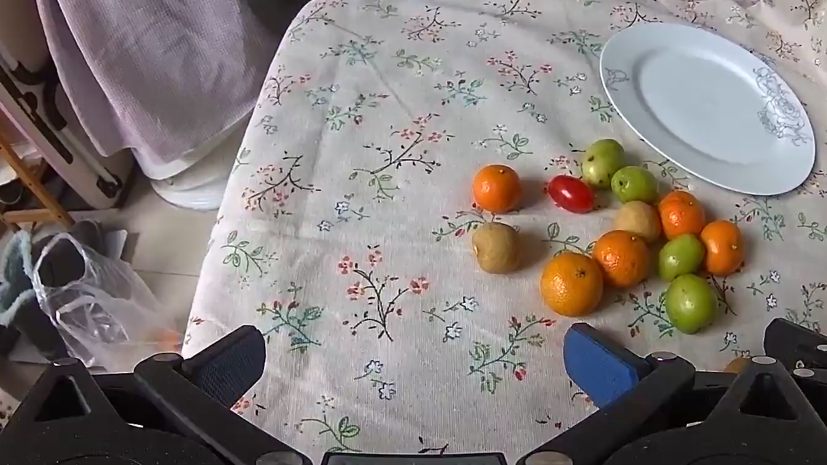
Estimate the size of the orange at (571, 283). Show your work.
Actual size ≈ 3.3 cm
Edge pixels: (564, 315), (579, 253)
Apparent size = √((579 - 564)² + (315 - 253)²) = 64 px
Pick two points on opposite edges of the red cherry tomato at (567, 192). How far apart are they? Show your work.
Actual size ≈ 3.1 cm
Edge pixels: (548, 184), (594, 203)
Apparent size = √((594 - 548)² + (203 - 184)²) = 50 px
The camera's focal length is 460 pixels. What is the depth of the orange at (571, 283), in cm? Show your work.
Distance from the camera = focal length × actual size / apparent size = 460 × 3.3 / 64 = 23.7 cm
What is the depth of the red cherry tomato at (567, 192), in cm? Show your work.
Distance from the camera = focal length × actual size / apparent size = 460 × 3.1 / 50 = 28.5 cm
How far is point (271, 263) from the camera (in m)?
0.269
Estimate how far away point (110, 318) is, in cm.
48.7
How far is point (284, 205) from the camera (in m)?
0.295
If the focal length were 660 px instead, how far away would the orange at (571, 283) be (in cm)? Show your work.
Distance from the camera = focal length × actual size / apparent size = 660 × 3.3 / 64 = 34.0 cm
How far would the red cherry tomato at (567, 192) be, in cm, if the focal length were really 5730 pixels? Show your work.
Distance from the camera = focal length × actual size / apparent size = 5730 × 3.1 / 50 = 355.3 cm
